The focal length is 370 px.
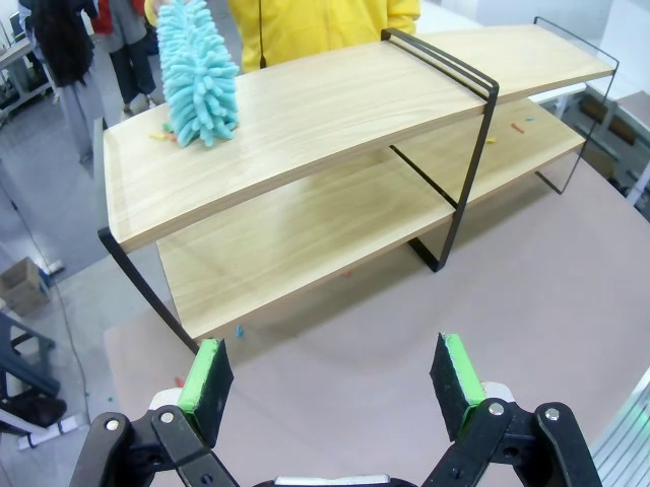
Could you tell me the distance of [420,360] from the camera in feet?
1.774

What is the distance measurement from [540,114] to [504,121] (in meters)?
0.119

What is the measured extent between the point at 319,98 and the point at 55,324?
185.9 centimetres

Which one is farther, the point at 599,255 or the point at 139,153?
the point at 599,255

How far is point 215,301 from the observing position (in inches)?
17.21

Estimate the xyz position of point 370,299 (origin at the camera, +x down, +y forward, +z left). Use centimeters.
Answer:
(8.5, 61.0, -7.6)

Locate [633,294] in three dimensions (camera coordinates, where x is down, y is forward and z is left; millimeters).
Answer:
(96, 570, -642)

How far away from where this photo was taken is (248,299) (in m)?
0.438

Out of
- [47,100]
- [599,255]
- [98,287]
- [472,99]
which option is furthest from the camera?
[47,100]

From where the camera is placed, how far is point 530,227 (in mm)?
685

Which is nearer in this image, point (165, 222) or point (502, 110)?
point (165, 222)

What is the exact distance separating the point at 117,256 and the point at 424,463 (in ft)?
1.524

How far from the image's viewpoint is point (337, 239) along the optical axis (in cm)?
48.6

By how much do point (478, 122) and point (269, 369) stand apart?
1.901 ft

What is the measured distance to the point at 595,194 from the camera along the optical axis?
0.736 meters

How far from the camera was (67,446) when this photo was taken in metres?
1.133

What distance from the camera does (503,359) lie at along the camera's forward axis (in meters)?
0.529

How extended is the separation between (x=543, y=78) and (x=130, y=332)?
2.557 ft

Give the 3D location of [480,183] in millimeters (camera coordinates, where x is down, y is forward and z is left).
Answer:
(-103, 538, -245)

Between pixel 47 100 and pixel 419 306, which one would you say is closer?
pixel 419 306

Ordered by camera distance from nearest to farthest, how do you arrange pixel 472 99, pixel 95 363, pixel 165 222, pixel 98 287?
pixel 165 222 < pixel 472 99 < pixel 95 363 < pixel 98 287

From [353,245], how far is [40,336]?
1.713 metres

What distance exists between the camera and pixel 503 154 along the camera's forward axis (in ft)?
1.894
